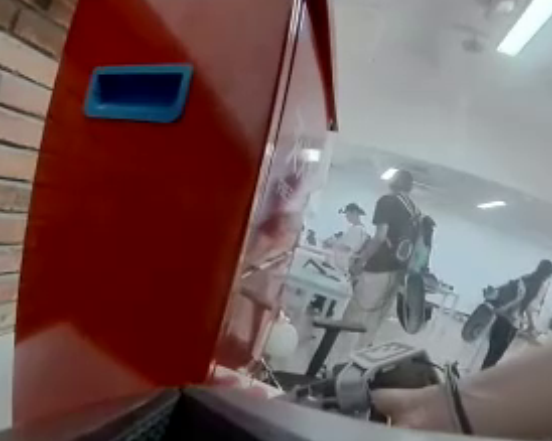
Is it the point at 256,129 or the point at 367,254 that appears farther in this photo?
the point at 367,254

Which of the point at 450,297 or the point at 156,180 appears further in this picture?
the point at 450,297

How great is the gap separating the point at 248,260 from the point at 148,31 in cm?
16.2

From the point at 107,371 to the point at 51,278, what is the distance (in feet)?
0.266

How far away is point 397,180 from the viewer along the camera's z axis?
329.8cm

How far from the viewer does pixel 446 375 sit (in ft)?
0.875

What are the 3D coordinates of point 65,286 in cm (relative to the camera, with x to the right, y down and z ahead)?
(-14.5, 4.7, 17.6)

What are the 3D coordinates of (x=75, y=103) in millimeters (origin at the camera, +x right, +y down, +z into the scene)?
(-137, -88, 178)

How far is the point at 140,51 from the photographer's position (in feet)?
0.557

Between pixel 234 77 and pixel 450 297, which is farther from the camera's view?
pixel 450 297

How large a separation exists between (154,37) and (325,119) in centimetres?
26.2

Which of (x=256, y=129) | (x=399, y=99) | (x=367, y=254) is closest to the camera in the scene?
(x=256, y=129)

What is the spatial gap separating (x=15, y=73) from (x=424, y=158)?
375.0 centimetres

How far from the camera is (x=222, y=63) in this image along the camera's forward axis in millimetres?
161

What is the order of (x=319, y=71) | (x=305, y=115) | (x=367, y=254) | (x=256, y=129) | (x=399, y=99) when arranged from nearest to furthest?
(x=256, y=129) < (x=305, y=115) < (x=319, y=71) < (x=367, y=254) < (x=399, y=99)

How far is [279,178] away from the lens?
0.203m

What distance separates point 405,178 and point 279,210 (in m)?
3.384

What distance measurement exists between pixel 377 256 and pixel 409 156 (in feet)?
4.746

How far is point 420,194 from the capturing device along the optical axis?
3238mm

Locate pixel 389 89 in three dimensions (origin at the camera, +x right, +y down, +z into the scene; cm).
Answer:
(122.0, -133.4, 314.1)

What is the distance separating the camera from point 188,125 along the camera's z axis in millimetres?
163

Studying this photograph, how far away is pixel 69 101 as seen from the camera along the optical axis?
179 mm

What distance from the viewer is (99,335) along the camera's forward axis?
170mm
